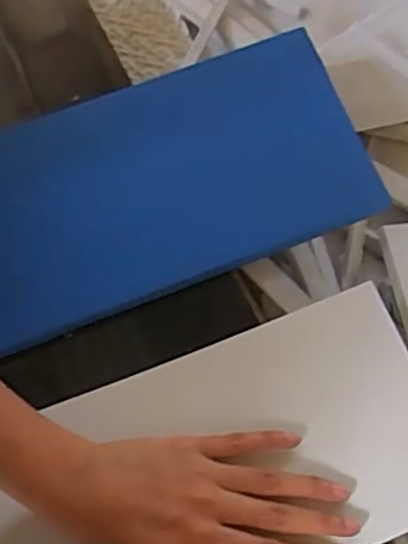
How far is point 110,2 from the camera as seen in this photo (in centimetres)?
62.1

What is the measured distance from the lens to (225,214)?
0.475 metres

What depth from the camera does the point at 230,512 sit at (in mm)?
374

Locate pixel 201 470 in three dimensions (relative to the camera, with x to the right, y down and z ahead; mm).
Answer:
(-1, 117, 387)

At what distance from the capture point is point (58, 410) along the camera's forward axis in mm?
420

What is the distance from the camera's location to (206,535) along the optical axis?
14.31 inches

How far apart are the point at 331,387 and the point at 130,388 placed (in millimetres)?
128

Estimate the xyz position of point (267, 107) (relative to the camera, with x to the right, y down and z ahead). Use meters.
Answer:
(0.046, -0.115, 0.487)

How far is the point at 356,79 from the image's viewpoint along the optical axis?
21.44 inches

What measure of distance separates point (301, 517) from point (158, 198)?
0.772ft

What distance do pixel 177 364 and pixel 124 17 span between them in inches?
13.28

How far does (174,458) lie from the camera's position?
393 mm

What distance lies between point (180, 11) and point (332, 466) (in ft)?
1.355

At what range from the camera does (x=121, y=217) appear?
479mm

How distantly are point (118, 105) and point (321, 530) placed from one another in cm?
31.7

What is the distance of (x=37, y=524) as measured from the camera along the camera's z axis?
0.408 meters

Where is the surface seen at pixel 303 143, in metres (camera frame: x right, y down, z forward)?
(0.071, -0.090, 0.481)
